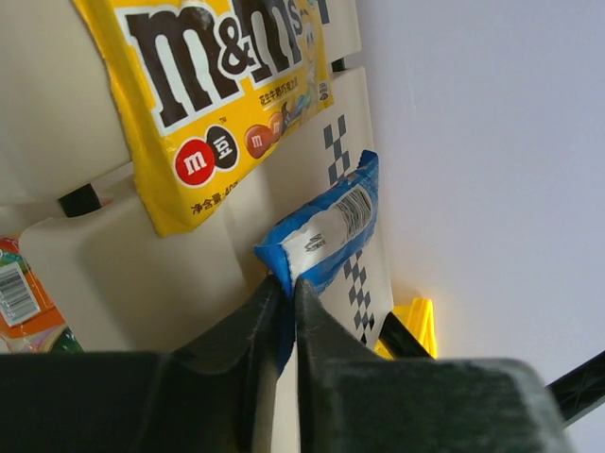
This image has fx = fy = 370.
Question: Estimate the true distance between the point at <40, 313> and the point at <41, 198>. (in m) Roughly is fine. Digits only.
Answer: 0.20

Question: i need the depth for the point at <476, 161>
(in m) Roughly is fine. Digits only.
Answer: 0.41

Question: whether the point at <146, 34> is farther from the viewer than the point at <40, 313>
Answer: nope

